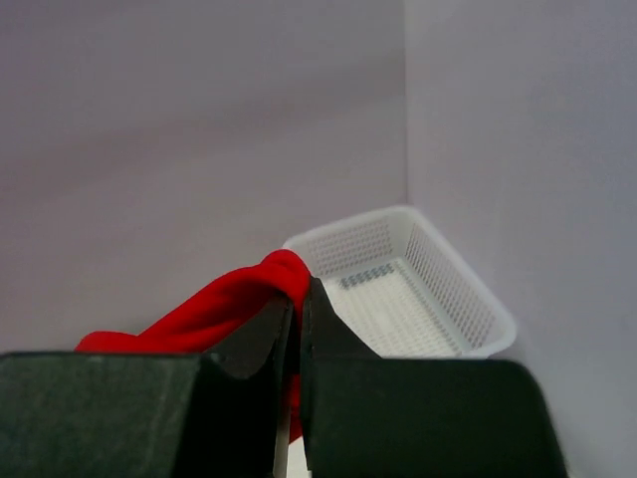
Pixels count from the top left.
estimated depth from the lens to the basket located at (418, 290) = 721 mm
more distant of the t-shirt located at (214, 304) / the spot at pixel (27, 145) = the spot at pixel (27, 145)
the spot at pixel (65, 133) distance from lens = 521 mm
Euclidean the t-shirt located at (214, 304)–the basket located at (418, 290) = 623 mm
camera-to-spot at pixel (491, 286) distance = 568 mm
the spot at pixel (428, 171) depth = 649 mm
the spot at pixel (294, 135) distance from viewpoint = 623 mm
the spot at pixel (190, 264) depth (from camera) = 701 mm
